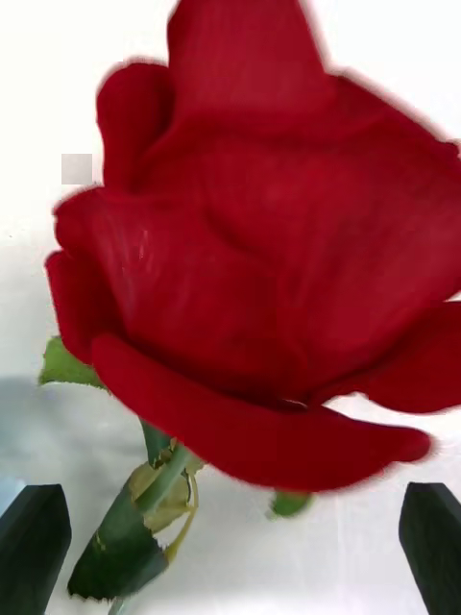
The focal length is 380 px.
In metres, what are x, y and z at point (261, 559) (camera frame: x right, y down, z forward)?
(0.014, 0.095, 0.141)

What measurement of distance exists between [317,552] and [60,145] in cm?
16.0

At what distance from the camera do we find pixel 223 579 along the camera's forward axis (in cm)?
14.5

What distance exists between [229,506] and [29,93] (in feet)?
0.459

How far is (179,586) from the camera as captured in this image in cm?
14.7

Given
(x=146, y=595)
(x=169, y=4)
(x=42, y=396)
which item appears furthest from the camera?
(x=146, y=595)

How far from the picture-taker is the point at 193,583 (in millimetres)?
146

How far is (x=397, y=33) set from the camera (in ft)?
0.291

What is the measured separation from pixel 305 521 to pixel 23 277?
0.412 feet

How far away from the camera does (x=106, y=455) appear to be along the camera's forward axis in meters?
0.128

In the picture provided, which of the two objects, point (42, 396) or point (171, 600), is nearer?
point (42, 396)

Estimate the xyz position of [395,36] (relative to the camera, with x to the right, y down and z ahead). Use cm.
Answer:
(4.0, -6.5, 8.9)

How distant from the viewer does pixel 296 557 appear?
0.461 ft

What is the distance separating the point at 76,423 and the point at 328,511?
0.094 m

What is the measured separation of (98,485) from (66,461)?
0.014 meters

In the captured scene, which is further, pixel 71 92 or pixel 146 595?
pixel 146 595

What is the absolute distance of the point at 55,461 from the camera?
12.9cm

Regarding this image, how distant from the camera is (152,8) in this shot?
0.289ft

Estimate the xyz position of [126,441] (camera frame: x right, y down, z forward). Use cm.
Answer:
(-3.3, 4.5, 12.7)

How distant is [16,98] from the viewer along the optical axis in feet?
0.309

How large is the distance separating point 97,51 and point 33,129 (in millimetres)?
25

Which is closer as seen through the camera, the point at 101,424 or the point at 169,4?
the point at 169,4

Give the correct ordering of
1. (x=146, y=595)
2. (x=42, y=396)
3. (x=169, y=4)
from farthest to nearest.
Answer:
(x=146, y=595), (x=42, y=396), (x=169, y=4)
